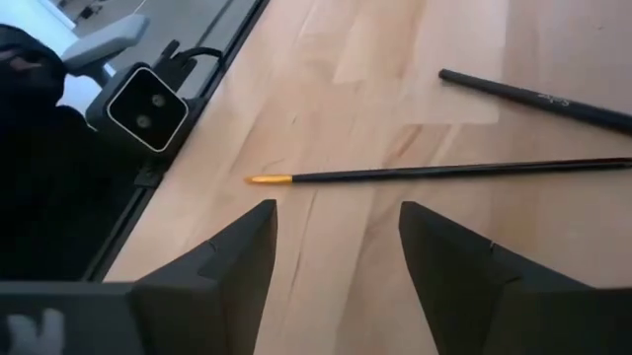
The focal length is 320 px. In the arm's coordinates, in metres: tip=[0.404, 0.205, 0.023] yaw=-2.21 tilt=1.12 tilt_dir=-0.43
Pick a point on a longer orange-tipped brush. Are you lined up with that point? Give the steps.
Longer orange-tipped brush: pixel (434, 172)
Going straight down, the gripper lands at: (365, 265)
Error right in the image ≈ 0.036 m
Error up in the image ≈ 0.033 m
Image right, in the arm's axes = (cos(yaw), sin(yaw)) = (cos(-2.21), sin(-2.21)) = (-0.597, -0.803)
Image up, in the arm's axes = (-sin(yaw), cos(yaw)) = (0.803, -0.597)
Move = error right × image right + error up × image up = 0.036 × (-0.597, -0.803) + 0.033 × (0.803, -0.597) = (0.005, -0.049) m
Target = tip + move = (0.404, 0.205) + (0.005, -0.049) = (0.409, 0.156) m
Length of the move = √(0.005² + (-0.049)²) = 0.049 m
Lined up (within 0.02 m)? 0.049 ≥ 0.02, so no
